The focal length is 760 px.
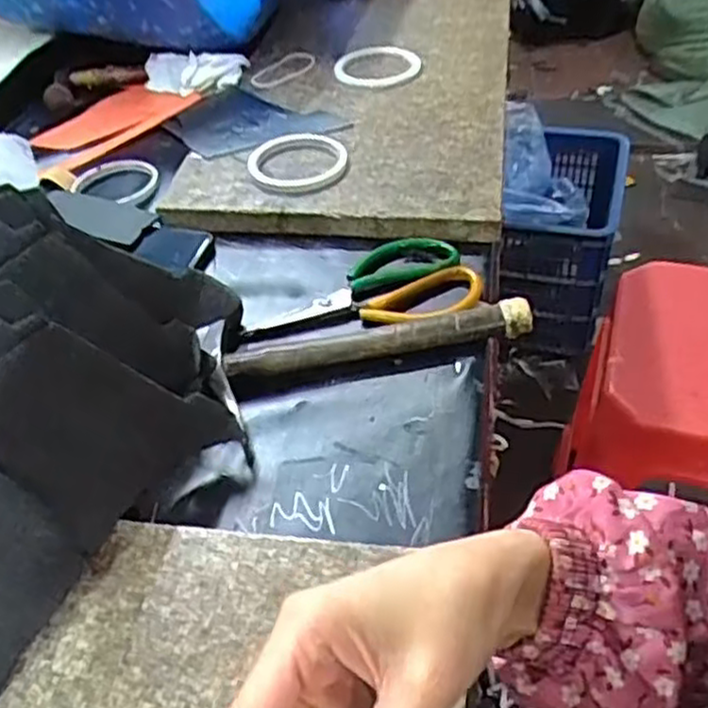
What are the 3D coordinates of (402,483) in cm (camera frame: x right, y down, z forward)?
(3.0, 8.0, 46.8)

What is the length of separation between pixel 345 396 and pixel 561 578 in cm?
26.8

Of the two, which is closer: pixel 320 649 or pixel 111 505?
pixel 320 649

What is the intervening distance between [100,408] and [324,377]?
16.5 centimetres

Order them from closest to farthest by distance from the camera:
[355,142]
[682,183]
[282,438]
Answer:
1. [282,438]
2. [355,142]
3. [682,183]

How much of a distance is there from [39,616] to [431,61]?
679 millimetres

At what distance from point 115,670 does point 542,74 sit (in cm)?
196.5

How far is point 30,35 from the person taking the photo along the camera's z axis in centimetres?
95.9

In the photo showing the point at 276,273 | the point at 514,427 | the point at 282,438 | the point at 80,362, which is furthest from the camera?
the point at 514,427

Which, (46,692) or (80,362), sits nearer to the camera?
(46,692)

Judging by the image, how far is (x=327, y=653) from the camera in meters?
0.240

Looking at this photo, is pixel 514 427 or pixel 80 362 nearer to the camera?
pixel 80 362

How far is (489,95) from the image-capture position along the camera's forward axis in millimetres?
747

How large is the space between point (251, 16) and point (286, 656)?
81.2 centimetres

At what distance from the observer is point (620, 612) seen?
11.39 inches

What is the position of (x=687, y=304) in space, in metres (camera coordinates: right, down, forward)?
(0.391, -0.058, 0.887)

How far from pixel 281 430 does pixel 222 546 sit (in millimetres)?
103

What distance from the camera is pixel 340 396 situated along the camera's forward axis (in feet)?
1.743

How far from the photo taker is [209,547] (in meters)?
0.419

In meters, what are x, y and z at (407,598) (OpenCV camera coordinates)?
(0.017, 0.080, 0.248)

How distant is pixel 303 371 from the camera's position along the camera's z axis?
0.531 meters

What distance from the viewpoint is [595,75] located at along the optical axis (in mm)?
2055

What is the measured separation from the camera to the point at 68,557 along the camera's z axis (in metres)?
0.399
